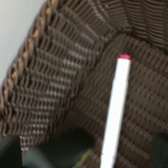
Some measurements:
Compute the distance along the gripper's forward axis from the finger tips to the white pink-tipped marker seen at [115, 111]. around 11.7 cm
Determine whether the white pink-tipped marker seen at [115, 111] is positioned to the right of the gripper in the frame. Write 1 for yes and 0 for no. 1
